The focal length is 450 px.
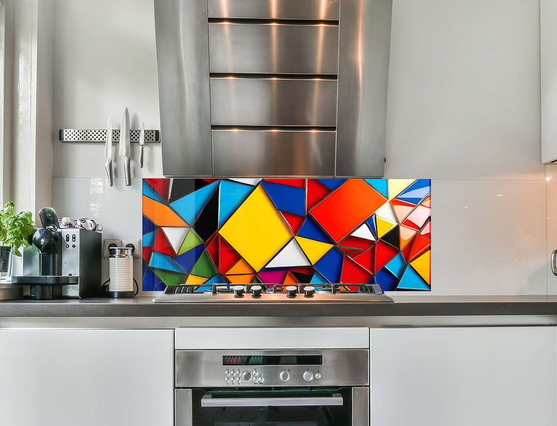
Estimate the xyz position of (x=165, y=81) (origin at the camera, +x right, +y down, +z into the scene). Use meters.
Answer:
(-0.48, -0.55, 1.90)

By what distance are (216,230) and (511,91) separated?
1.51 m

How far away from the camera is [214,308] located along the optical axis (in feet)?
4.87

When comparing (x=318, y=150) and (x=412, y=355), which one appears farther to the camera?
(x=318, y=150)

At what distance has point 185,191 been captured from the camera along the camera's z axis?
2.06 metres

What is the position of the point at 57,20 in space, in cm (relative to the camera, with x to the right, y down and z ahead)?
(-100, -87, 205)

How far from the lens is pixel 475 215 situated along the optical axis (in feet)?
6.80

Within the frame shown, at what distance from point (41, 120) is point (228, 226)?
925mm

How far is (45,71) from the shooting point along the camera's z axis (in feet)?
6.51

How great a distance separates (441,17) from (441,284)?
1.23 metres

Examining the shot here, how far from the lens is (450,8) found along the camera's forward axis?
6.86ft

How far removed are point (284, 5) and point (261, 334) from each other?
4.26ft

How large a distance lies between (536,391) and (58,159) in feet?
6.91

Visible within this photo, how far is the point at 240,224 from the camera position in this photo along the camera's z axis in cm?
206

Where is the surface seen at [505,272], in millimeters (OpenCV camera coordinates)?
(1031, 272, 2055)

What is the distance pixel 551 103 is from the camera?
77.9 inches

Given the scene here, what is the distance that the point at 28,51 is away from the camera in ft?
6.34

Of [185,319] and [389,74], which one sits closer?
[185,319]

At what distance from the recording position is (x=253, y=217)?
2061mm

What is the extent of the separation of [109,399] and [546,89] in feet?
7.13

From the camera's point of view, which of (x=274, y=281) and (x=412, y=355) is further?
(x=274, y=281)
